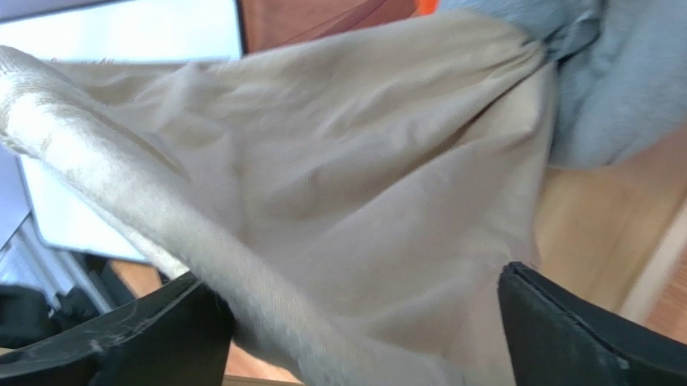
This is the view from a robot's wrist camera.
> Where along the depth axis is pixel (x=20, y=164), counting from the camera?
Around 699 millimetres
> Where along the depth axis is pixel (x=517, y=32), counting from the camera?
Around 340 millimetres
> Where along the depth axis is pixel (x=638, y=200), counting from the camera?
Around 393 millimetres
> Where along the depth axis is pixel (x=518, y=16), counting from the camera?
Around 338 millimetres
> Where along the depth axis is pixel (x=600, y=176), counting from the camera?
Around 416 millimetres
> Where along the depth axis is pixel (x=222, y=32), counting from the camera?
Around 463 millimetres
